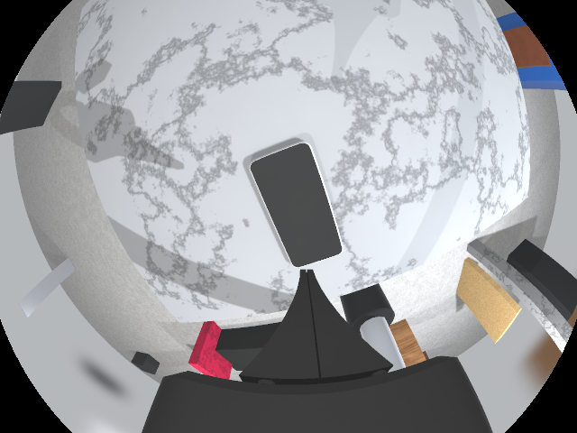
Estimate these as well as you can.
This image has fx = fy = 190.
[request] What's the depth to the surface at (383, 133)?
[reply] 7.4 in.
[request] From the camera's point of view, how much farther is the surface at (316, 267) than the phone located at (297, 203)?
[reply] 1.7 in.
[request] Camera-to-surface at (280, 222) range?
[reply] 8.7 in.
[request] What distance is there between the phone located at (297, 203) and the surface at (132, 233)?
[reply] 10.7 in.
